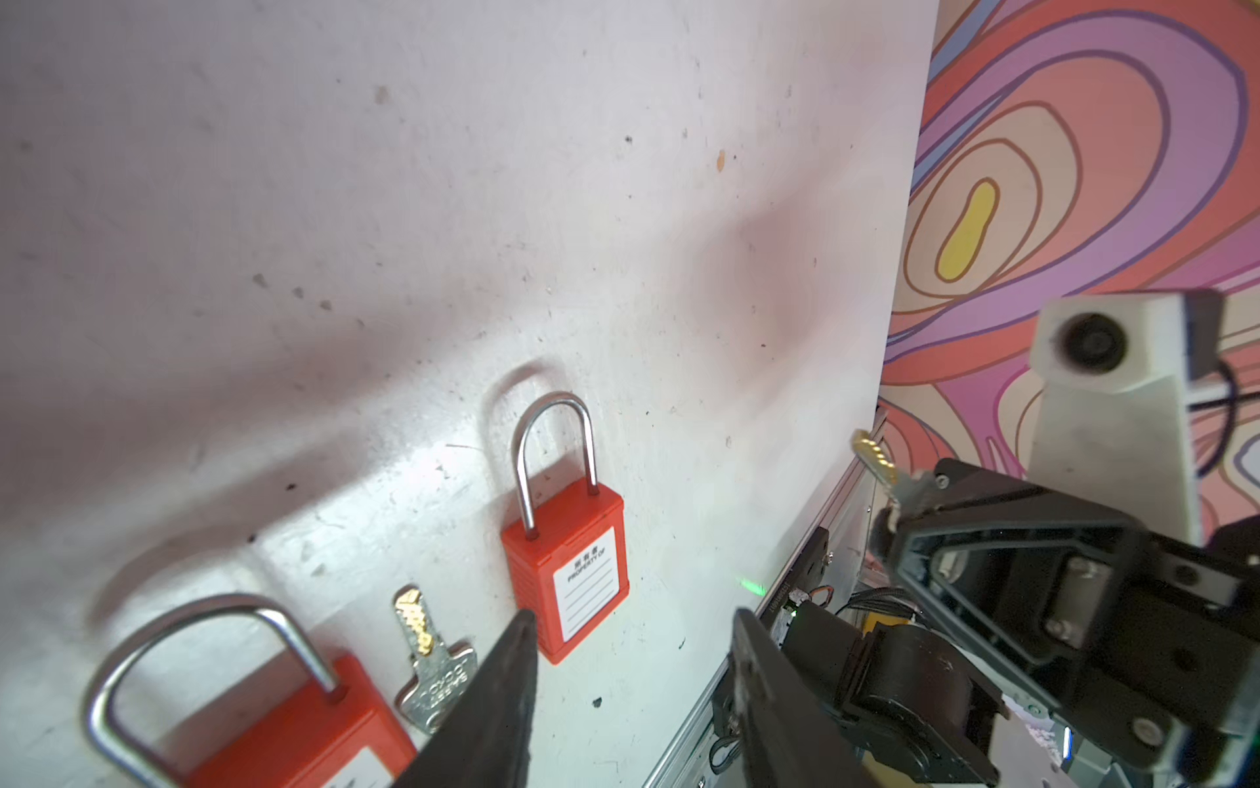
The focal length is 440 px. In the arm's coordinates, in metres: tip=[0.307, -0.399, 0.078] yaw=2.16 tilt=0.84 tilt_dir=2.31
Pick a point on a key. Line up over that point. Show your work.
Key: at (443, 666)
Spot straight below the gripper: (471, 513)
Error right in the picture: about -0.016 m
Error up in the picture: about -0.044 m
Picture right, in the arm's axes = (cos(yaw), sin(yaw)) = (cos(2.16), sin(2.16)) = (-0.556, 0.831)
Picture up, in the arm's axes = (-sin(yaw), cos(yaw)) = (-0.831, -0.556)
Move = error right * picture right + error up * picture up = -0.016 * (-0.556, 0.831) + (-0.044) * (-0.831, -0.556) = (0.045, 0.011) m
Target = tip + move = (0.307, -0.399) + (0.045, 0.011) = (0.352, -0.388) m
Distance to move = sqrt(0.045^2 + 0.011^2) = 0.046 m
Lined up to begin with (within 0.02 m)? 0.046 >= 0.02, so no
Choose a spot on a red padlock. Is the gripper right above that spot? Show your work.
Red padlock: at (566, 559)
Spot straight below the gripper: (471, 513)
Error right in the picture: about 0.020 m
Error up in the picture: about -0.017 m
Picture right, in the arm's axes = (cos(yaw), sin(yaw)) = (cos(2.16), sin(2.16)) = (-0.556, 0.831)
Picture up, in the arm's axes = (-sin(yaw), cos(yaw)) = (-0.831, -0.556)
Move = error right * picture right + error up * picture up = 0.020 * (-0.556, 0.831) + (-0.017) * (-0.831, -0.556) = (0.003, 0.026) m
Target = tip + move = (0.307, -0.399) + (0.003, 0.026) = (0.310, -0.373) m
Distance to move = sqrt(0.003^2 + 0.026^2) = 0.026 m
Lined up (within 0.02 m)? 0.026 >= 0.02, so no
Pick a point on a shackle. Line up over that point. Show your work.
Shackle: at (125, 750)
Spot straight below the gripper: (471, 513)
Error right in the picture: about -0.074 m
Error up in the picture: about -0.004 m
Picture right, in the arm's axes = (cos(yaw), sin(yaw)) = (cos(2.16), sin(2.16)) = (-0.556, 0.831)
Picture up, in the arm's axes = (-sin(yaw), cos(yaw)) = (-0.831, -0.556)
Move = error right * picture right + error up * picture up = -0.074 * (-0.556, 0.831) + (-0.004) * (-0.831, -0.556) = (0.044, -0.059) m
Target = tip + move = (0.307, -0.399) + (0.044, -0.059) = (0.351, -0.458) m
Distance to move = sqrt(0.044^2 + (-0.059)^2) = 0.074 m
Lined up to begin with (within 0.02 m)? 0.074 >= 0.02, so no
